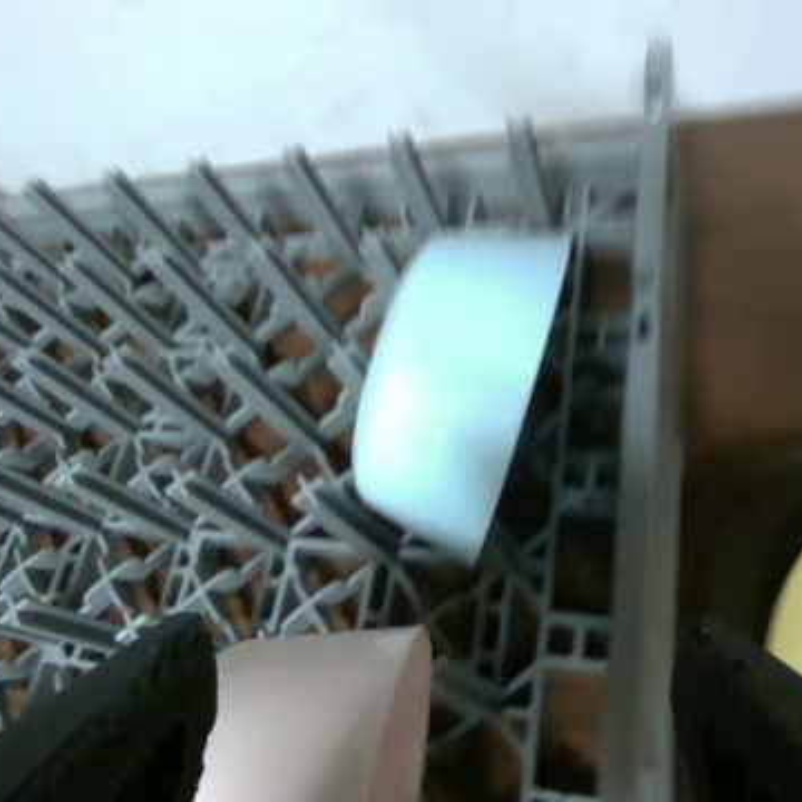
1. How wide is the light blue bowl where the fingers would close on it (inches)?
2.0
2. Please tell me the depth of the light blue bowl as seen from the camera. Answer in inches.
8.2
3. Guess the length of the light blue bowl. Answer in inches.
3.9
